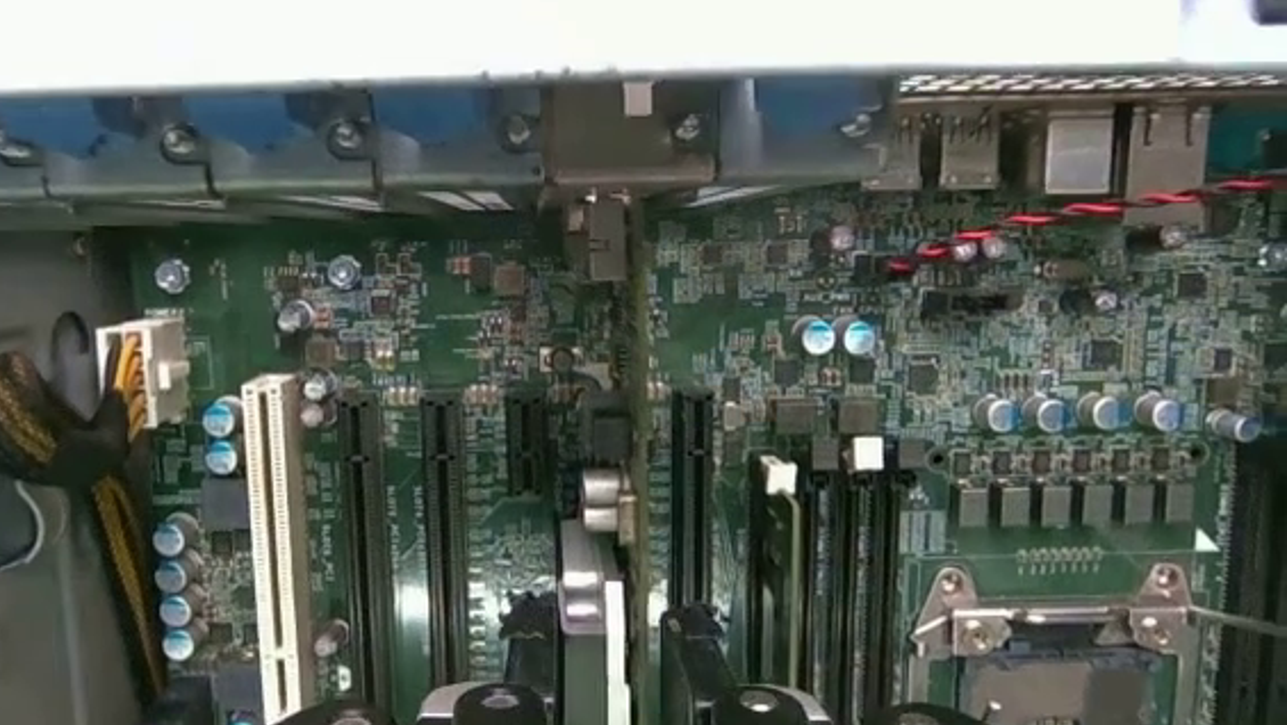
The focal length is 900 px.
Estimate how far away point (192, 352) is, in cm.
21.9
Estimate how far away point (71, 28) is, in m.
0.066
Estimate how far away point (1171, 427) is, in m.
0.218
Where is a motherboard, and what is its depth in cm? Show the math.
Pixel: (919, 429)
Endpoints: (155, 545), (1230, 513)
Size in the image = √((1230 − 155)² + (545 − 513)²) = 1075 px
Real size ≈ 27.2 cm
Distance = focal length × real size ÷ size in the image = 900 × 27.2 ÷ 1075 = 22.8 cm
